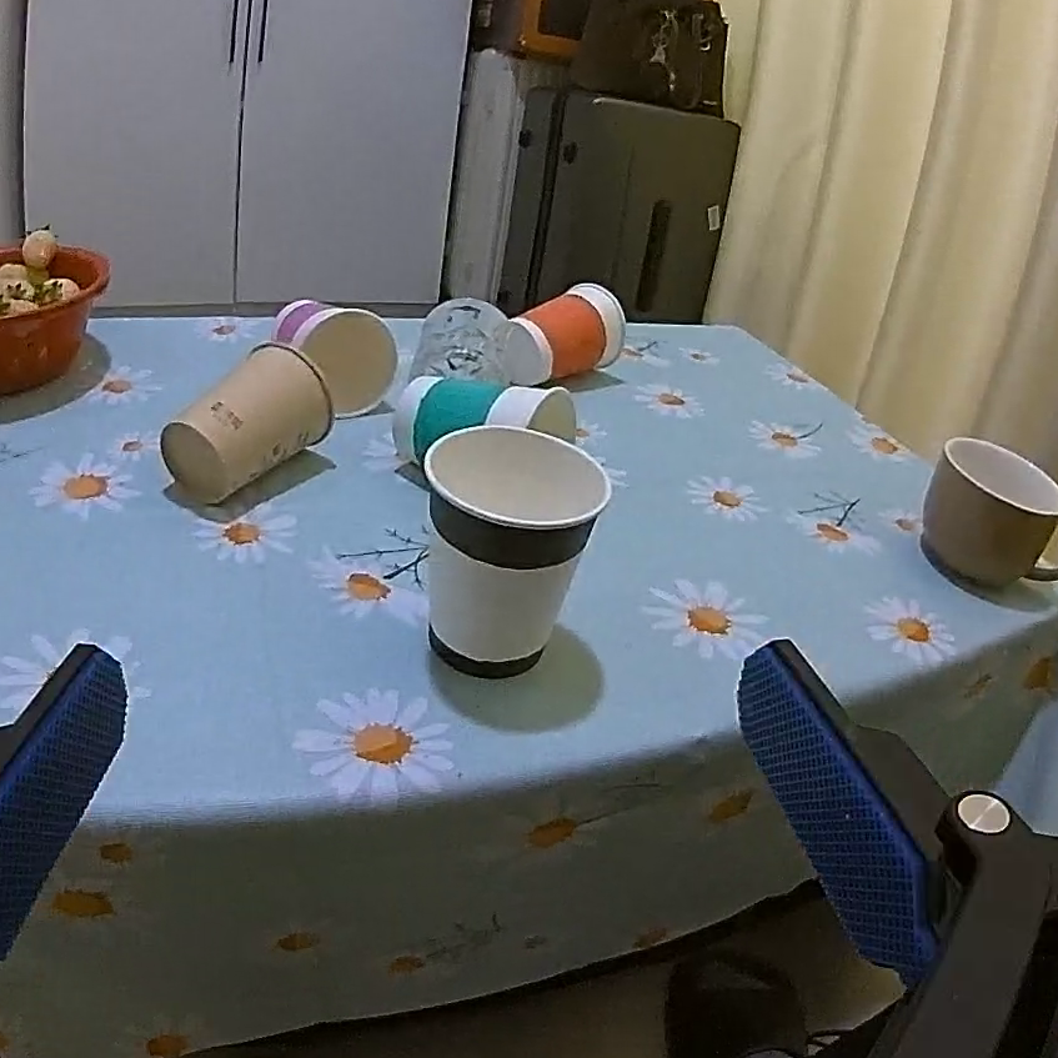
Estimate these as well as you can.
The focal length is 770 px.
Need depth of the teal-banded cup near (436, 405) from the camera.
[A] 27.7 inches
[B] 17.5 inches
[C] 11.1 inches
[B]
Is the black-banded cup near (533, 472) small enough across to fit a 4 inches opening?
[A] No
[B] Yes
[B]
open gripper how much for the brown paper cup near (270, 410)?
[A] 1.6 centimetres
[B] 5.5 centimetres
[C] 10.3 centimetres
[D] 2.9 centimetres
[B]
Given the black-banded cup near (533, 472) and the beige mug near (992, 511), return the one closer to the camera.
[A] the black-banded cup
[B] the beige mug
[A]
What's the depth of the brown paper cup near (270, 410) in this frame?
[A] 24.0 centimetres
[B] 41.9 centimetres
[B]
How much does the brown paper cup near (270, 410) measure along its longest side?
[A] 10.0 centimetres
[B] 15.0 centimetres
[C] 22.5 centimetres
[A]
